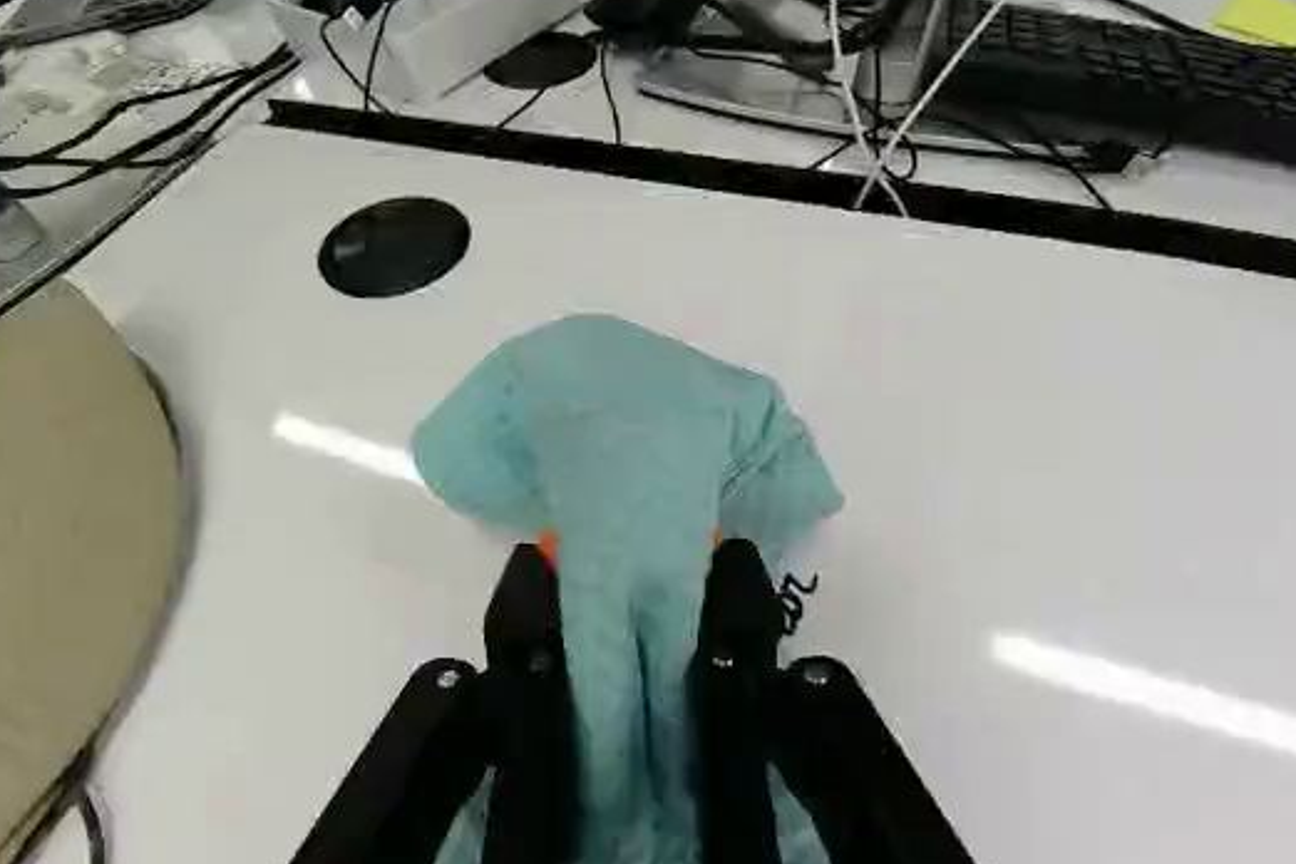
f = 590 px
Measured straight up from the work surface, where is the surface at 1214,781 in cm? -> 0.0 cm.
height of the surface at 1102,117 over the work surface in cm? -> 2.1 cm.
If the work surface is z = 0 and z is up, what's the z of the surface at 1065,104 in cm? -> 2.5 cm.
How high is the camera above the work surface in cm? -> 21.9 cm.
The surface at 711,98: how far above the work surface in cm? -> 1.5 cm.
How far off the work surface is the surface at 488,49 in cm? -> 1.8 cm.
